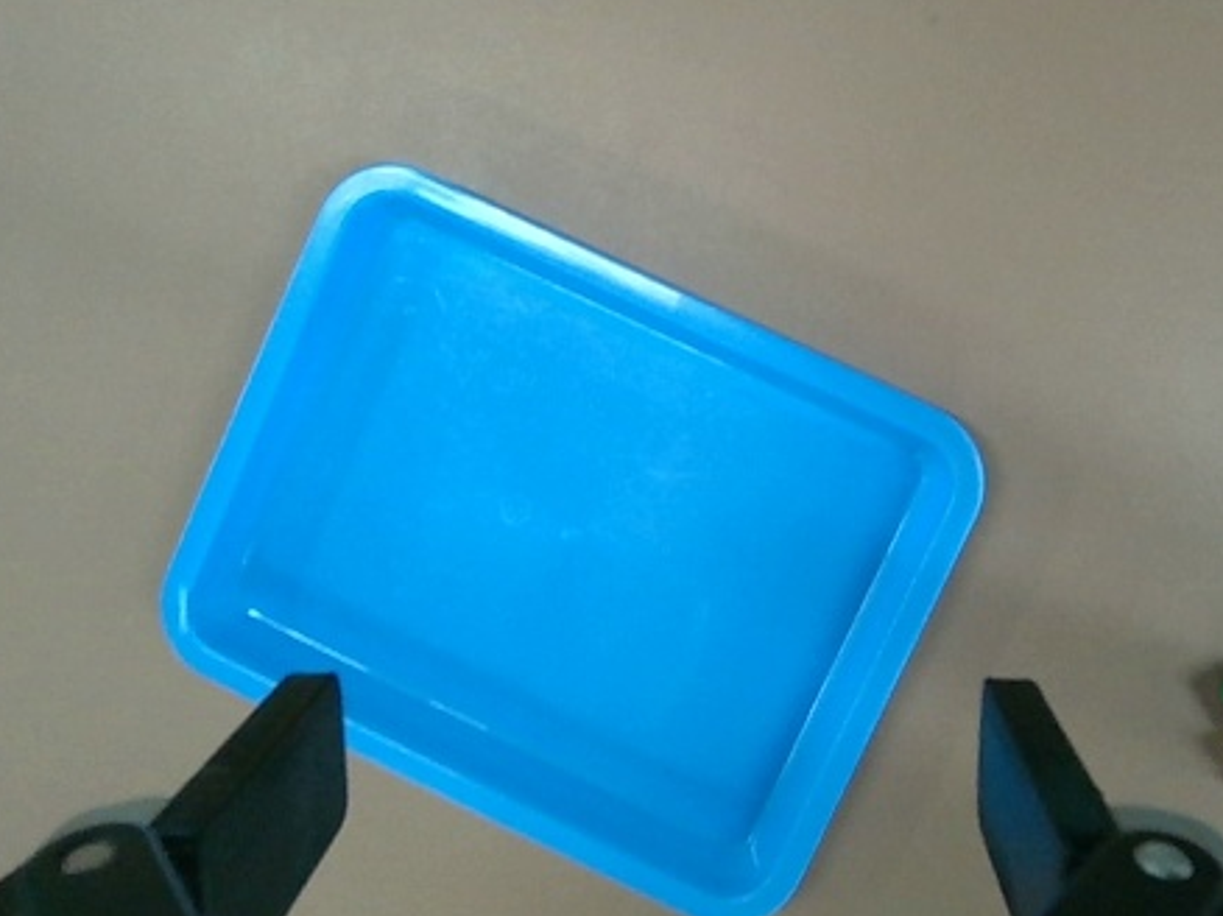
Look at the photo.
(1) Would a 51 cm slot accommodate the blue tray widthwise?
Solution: yes
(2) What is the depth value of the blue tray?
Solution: The depth is 52.6 cm.
